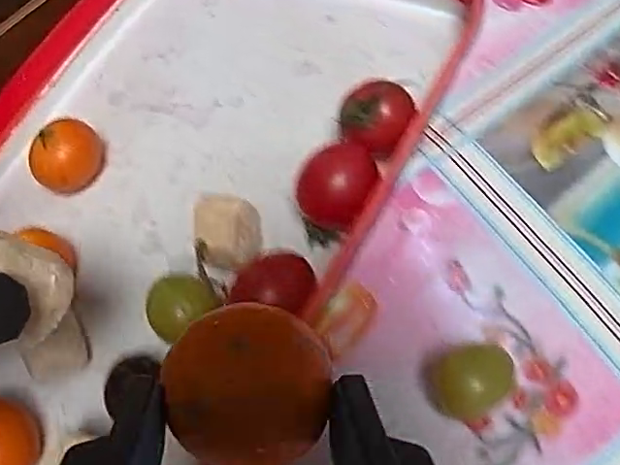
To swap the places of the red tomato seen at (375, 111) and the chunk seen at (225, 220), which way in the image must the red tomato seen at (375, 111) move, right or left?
Left.
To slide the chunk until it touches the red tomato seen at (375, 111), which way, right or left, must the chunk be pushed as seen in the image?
Right.
